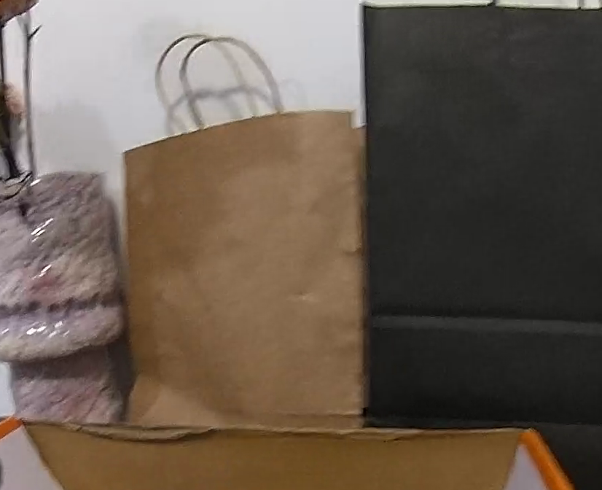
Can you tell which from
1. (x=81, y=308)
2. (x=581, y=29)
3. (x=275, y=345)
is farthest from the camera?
(x=81, y=308)

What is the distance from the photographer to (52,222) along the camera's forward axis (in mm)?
396

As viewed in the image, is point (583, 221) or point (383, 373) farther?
point (383, 373)

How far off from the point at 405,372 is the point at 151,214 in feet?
0.81

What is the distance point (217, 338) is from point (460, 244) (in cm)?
19.2

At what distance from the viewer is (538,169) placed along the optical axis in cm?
29.9

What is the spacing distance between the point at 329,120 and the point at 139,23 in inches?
9.27

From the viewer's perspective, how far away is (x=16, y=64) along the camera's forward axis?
513 millimetres

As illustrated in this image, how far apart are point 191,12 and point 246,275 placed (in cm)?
26.3

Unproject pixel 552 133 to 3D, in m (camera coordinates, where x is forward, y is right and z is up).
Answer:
(0.296, 0.147, 0.073)

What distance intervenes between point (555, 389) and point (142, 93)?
42.3cm

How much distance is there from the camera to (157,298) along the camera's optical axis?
0.43 metres

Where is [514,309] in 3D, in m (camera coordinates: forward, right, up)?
(0.302, 0.126, -0.034)

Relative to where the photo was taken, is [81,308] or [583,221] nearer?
[583,221]

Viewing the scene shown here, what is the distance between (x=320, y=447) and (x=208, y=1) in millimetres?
395

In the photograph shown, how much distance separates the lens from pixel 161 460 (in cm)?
30.7

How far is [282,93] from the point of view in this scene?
0.45 meters

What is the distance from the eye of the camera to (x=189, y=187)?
422mm

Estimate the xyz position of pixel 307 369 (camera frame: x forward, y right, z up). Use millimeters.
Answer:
(371, 5, -86)

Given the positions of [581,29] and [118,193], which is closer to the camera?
[581,29]

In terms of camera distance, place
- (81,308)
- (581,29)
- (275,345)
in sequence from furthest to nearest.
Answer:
(81,308)
(275,345)
(581,29)

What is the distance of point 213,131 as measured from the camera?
1.362ft

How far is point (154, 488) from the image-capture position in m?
0.31
